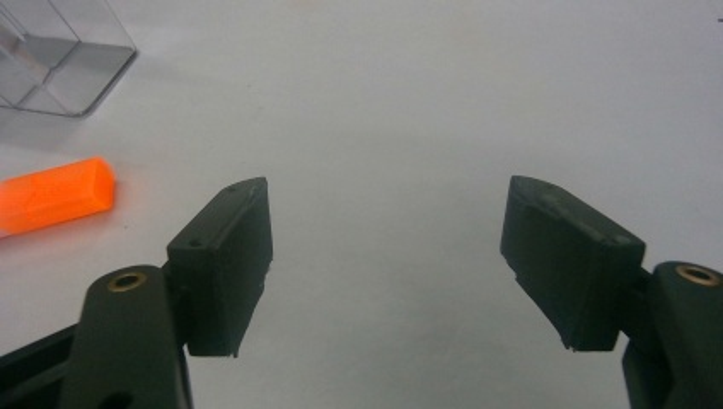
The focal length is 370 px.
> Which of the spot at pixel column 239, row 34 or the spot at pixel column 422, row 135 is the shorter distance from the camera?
spot at pixel column 422, row 135
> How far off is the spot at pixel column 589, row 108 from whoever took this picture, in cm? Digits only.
17.5
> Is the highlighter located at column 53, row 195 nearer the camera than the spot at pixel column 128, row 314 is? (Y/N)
N
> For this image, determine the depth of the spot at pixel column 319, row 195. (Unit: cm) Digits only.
15.9
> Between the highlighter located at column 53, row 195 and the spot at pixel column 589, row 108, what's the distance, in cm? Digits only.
23.8
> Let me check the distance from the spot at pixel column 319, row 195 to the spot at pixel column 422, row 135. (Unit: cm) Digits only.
5.6
